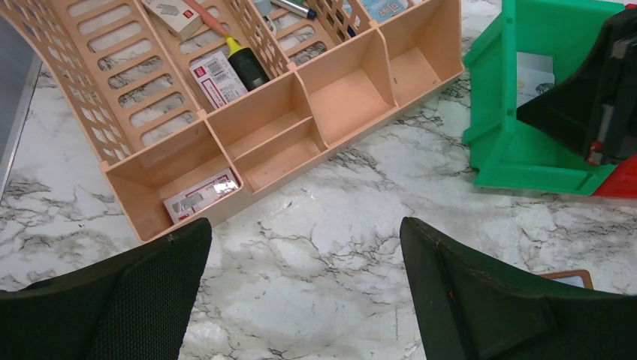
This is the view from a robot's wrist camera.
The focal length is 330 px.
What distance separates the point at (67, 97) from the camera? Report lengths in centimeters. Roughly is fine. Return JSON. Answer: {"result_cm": 24}
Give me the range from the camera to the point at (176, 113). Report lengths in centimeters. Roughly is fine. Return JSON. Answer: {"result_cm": 33}
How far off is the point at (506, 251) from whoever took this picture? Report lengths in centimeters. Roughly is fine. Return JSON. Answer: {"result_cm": 34}
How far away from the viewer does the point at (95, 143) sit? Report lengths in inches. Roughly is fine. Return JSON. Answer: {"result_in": 9}
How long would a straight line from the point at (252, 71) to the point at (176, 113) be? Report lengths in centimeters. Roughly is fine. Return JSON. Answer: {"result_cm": 9}
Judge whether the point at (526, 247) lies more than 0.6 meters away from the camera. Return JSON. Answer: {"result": false}
